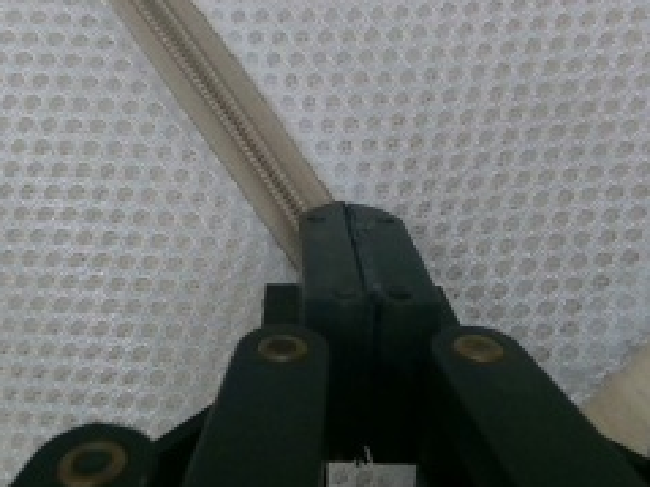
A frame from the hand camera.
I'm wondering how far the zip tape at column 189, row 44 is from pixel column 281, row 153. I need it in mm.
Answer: They're about 30 mm apart.
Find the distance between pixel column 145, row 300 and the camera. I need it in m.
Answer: I'd estimate 0.114 m.
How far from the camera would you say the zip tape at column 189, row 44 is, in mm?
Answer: Its depth is about 119 mm.
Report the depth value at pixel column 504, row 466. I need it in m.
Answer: It's about 0.053 m away.
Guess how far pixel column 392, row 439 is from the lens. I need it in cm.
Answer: It's about 7.8 cm away.
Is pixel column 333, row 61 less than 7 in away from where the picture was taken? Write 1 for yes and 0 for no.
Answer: 1
